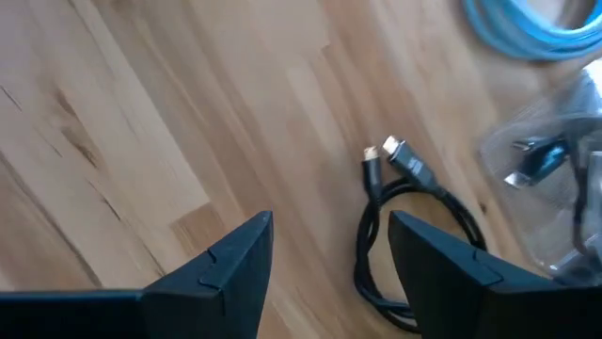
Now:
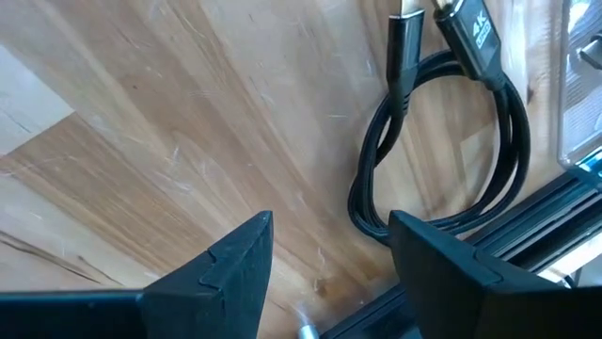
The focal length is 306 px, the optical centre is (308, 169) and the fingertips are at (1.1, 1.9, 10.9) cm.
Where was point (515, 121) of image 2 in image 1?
[467, 219]
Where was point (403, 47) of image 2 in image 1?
[370, 173]
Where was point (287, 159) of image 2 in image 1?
[314, 241]
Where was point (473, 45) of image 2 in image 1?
[412, 172]
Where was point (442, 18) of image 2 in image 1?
[389, 160]
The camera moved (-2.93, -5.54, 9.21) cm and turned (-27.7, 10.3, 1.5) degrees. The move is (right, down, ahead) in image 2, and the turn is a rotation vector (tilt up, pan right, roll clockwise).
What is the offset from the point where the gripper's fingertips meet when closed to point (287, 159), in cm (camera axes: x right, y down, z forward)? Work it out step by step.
Same point in image 1: (314, 241)
Lens distortion: small
Corrected for the turn = (314, 241) rotated by (27.7, -10.3, -1.5) degrees = (257, 90)
Disparity in y = 90 - 159 = -69 px
Pixels from centre = 90 - 169 = -79 px
Depth = (focal length * move down - pixels from centre * move ahead) / disparity = (306 * (-5.54) - (-79) * 9.21) / (-69) = (-1695.24 - (-727.59)) / (-69) = -967.65 / (-69) = 14.0 cm
Right of the camera = (x - centre x) * depth / focal length = (287 - 308) * 14.0 / 306 = -1.0 cm
Down from the camera = (y - centre y) * depth / focal length = (159 - 169) * 14.0 / 306 = -0.5 cm
Offset = (right, down, depth) - fingertips = (-1.0, -0.5, 14.0) - (1.1, 1.9, 10.9) = (-2.1, -2.4, 3.1) cm
If I closed now, would that point be between the fingertips? no
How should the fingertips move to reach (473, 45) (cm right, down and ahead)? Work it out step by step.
Same point in image 1: (412, 172)
Lens distortion: small
Corrected for the turn = (412, 172) rotated by (27.7, -10.3, -1.5) degrees = (359, 13)
Disparity in x = 359 - 473 = -114 px
Pixels from centre = 359 - 308 = 51 px
Depth = (focal length * move right - pixels from centre * move ahead) / disparity = (306 * (-2.93) - 51 * 9.21) / (-114) = (-896.58 - 469.71) / (-114) = -1366.29 / (-114) = 12.0 cm
Right of the camera = (x - centre x) * depth / focal length = (473 - 308) * 12.0 / 306 = 6.5 cm
Down from the camera = (y - centre y) * depth / focal length = (45 - 169) * 12.0 / 306 = -4.9 cm
Offset = (right, down, depth) - fingertips = (6.5, -4.9, 12.0) - (1.1, 1.9, 10.9) = (5.4, -6.8, 1.1) cm
If I closed now, would that point be between the fingertips? no
